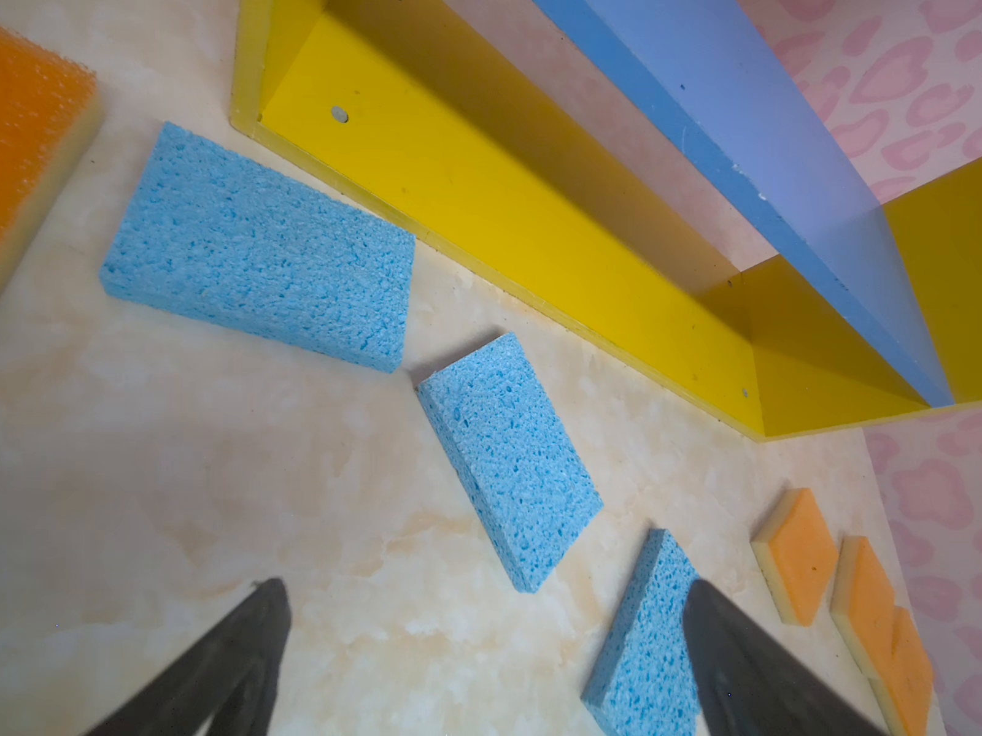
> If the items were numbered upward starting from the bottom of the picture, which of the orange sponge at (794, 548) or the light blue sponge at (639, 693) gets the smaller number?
the light blue sponge
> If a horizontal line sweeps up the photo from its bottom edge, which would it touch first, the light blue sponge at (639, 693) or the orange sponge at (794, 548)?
the light blue sponge
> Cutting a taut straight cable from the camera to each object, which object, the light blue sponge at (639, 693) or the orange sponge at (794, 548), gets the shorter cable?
the light blue sponge
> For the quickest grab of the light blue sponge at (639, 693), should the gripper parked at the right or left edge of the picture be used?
right
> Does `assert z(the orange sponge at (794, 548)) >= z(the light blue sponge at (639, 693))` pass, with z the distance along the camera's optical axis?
yes
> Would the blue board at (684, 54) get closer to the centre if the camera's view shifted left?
no
